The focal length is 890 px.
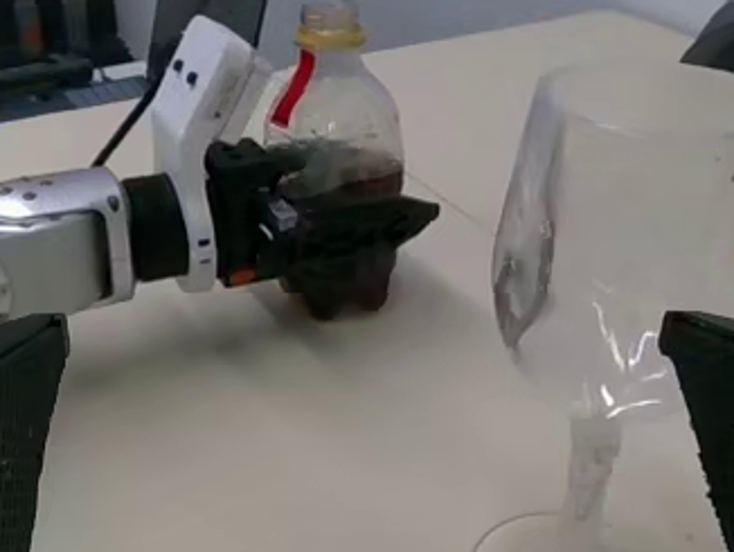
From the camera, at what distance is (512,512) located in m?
0.351

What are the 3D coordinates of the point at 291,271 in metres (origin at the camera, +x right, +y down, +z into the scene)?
(-0.036, -0.003, 0.410)

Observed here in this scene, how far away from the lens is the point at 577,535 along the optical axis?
1.020ft

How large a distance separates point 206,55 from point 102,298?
11.3 centimetres

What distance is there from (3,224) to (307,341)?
0.535 feet

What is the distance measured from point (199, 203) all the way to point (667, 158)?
22.0cm

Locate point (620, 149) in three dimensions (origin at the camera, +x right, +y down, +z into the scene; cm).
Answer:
(5.7, -2.9, 20.9)

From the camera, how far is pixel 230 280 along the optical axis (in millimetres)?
398

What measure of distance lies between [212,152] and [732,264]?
226 mm

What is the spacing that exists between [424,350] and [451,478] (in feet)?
0.288

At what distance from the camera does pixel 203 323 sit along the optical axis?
0.453 meters

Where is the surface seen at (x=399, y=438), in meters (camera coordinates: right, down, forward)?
(0.013, 0.069, 0.385)

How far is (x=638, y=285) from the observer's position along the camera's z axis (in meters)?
0.220

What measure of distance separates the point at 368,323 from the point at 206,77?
0.517ft

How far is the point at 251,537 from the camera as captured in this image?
1.097ft

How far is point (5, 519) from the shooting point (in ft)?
0.258

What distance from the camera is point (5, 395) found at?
0.080m

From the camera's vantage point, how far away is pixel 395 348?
44.1cm
